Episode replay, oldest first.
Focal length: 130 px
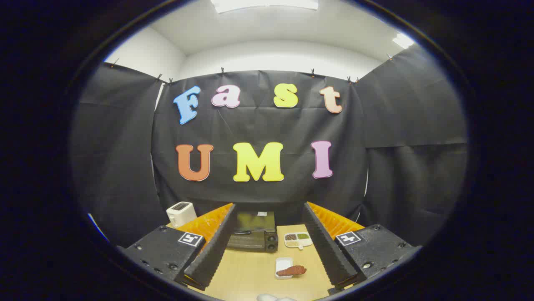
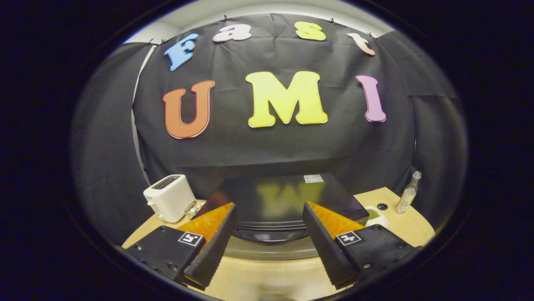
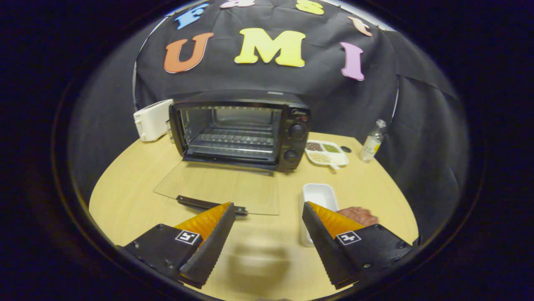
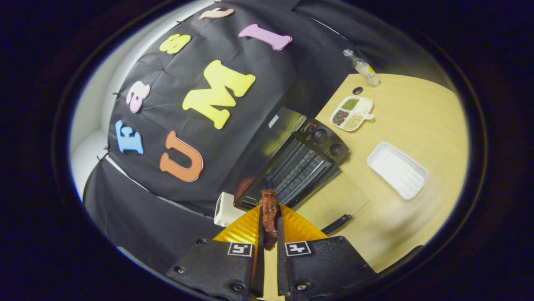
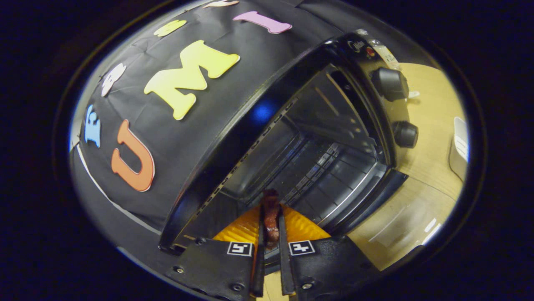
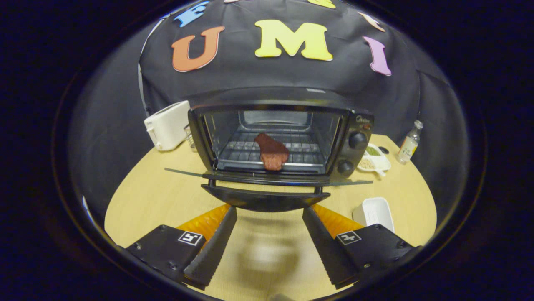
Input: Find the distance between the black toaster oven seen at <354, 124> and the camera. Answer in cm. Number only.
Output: 19.3
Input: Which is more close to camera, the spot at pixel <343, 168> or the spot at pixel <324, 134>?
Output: spot at pixel <343, 168>
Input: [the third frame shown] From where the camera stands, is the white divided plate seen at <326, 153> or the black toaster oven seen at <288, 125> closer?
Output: black toaster oven
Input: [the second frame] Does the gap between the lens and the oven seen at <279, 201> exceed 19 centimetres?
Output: Yes
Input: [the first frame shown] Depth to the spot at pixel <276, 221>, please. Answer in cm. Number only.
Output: 85.7
